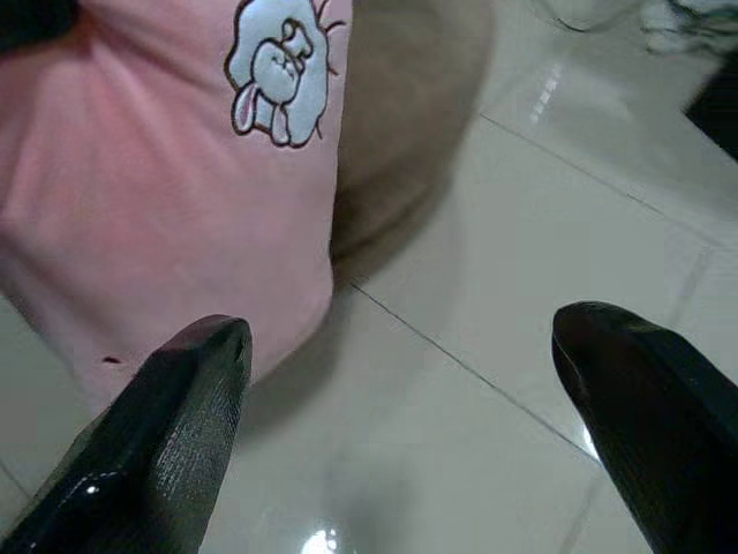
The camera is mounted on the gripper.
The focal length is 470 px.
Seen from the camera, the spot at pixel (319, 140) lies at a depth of 0.31 metres.
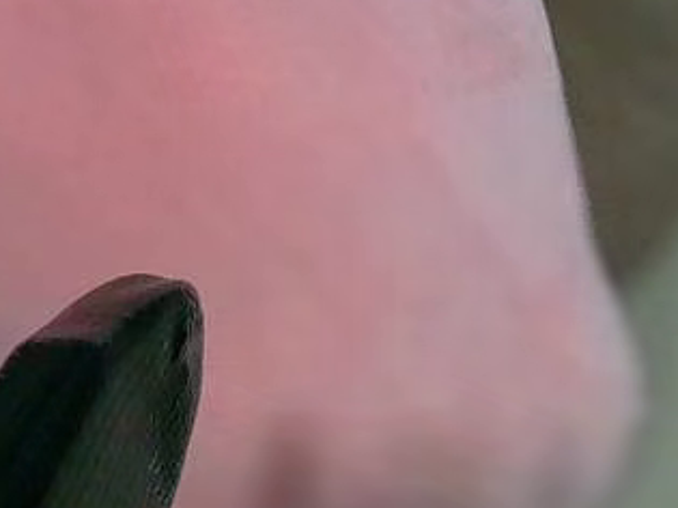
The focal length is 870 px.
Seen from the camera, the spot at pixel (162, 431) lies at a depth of 0.10 metres.
